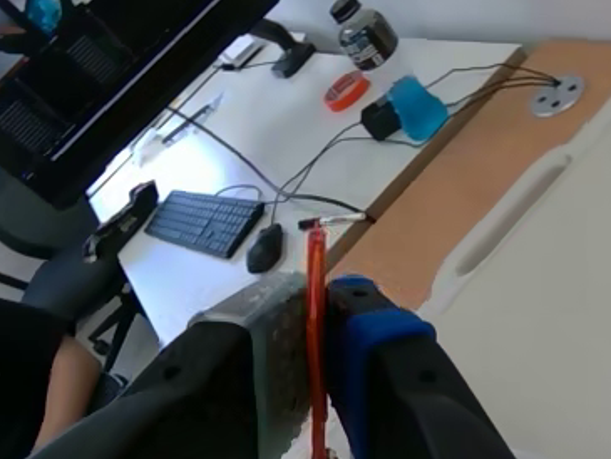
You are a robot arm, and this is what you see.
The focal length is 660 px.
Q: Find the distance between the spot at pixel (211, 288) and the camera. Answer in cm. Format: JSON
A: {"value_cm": 107.6}
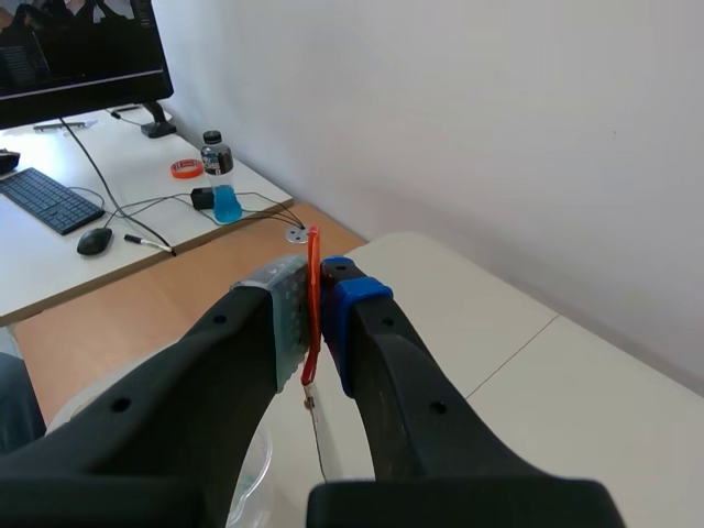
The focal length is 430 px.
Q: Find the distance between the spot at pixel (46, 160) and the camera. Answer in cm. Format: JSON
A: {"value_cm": 132.6}
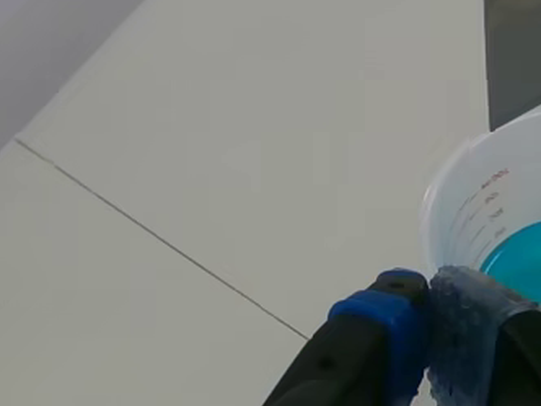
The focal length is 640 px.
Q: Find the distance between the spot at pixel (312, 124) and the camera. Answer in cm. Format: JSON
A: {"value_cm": 38.4}
